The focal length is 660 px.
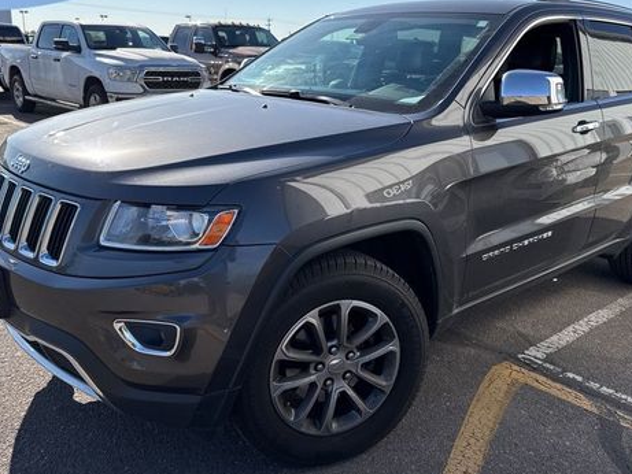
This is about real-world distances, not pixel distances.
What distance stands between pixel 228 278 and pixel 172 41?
14.9 metres

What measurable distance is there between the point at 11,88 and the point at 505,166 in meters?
14.1

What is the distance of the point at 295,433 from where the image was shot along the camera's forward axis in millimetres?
2514

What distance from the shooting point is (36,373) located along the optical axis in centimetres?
327

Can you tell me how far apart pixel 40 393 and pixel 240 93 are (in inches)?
68.7

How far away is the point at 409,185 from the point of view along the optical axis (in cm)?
258

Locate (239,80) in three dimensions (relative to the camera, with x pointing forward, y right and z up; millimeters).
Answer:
(3869, -452, 925)

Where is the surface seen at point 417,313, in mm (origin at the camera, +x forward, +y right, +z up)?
(2694, 411, -307)

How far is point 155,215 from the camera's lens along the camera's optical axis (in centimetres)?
215

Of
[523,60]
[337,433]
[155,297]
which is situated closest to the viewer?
[155,297]

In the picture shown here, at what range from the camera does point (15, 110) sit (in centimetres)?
1472

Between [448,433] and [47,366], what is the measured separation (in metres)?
1.66

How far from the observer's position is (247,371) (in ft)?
7.54

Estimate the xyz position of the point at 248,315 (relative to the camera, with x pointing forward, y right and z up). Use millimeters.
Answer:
(2208, -222, -260)

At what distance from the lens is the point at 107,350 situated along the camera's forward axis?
2.19 m

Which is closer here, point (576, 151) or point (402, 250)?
point (402, 250)

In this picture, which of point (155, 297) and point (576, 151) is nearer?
point (155, 297)

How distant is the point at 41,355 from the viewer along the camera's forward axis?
2519 millimetres

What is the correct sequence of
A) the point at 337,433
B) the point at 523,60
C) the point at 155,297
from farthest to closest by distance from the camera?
the point at 523,60, the point at 337,433, the point at 155,297

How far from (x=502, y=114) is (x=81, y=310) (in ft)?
6.32

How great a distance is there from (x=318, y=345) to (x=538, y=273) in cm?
152

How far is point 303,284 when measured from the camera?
235cm

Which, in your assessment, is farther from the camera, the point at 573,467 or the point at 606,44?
the point at 606,44
